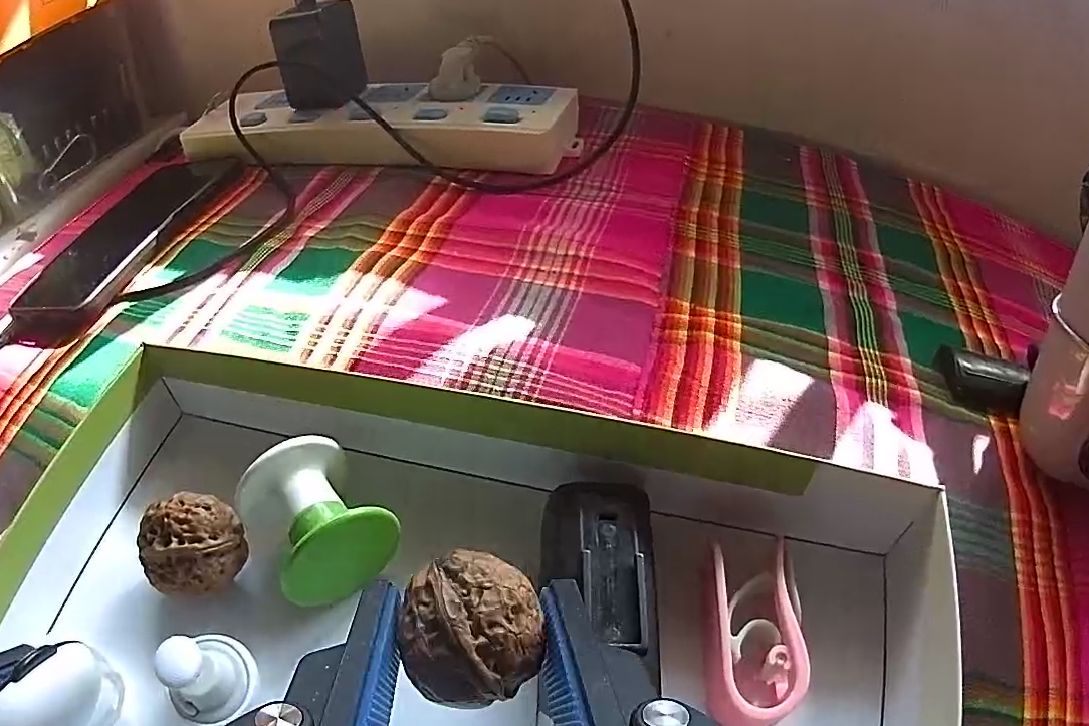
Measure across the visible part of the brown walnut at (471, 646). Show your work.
Physical span ≈ 2.9 cm
Endpoints: (471, 550), (471, 707)
Span in the image = 707 − 550 = 157 px
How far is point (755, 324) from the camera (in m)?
0.214
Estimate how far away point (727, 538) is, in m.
0.153
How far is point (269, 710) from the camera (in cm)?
7.9
